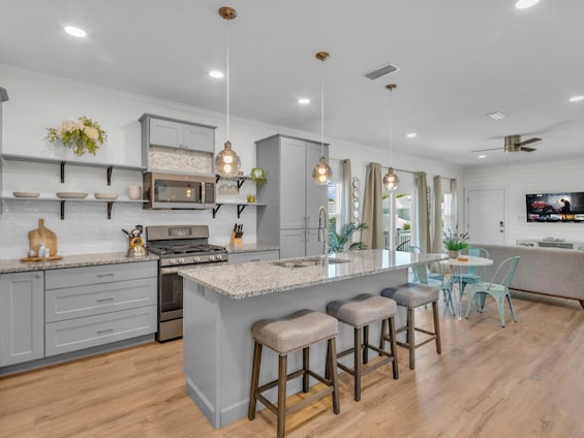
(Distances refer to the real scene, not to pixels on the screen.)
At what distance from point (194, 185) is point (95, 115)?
1248mm

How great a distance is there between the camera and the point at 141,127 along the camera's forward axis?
4.00 metres

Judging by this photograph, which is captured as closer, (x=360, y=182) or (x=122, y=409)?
(x=122, y=409)

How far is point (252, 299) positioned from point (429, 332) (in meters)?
2.16

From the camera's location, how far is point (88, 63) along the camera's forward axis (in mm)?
3142

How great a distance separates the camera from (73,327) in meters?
3.11

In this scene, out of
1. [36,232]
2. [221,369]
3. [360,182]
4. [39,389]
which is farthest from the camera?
[360,182]

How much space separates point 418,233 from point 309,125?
414 centimetres

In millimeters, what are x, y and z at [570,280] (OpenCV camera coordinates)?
(3930, 869, 4659)

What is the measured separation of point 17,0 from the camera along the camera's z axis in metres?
2.26

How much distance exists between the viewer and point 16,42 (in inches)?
111

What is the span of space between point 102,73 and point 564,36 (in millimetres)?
4010

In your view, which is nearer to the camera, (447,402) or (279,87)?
(447,402)

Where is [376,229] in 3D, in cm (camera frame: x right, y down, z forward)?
(160, 20, 633)

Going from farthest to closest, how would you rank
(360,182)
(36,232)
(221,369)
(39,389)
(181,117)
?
(360,182) > (181,117) > (36,232) > (39,389) > (221,369)

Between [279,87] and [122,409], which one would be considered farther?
[279,87]

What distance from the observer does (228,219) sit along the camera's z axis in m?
4.72

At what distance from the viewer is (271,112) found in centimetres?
451

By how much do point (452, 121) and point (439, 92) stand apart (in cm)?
133

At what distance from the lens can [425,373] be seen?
2.84m

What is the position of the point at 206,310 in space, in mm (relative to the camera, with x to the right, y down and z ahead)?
(-565, 604, 2256)

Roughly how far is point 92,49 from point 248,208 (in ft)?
8.55

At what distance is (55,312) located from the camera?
3.02 meters
